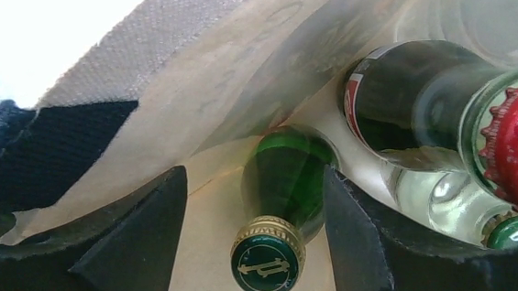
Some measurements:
In the left-right direction, the red-capped dark bottle is displaced from the claw by 50 millimetres to the right.
The camera's distance to the red-capped dark bottle comes out to 100 millimetres.
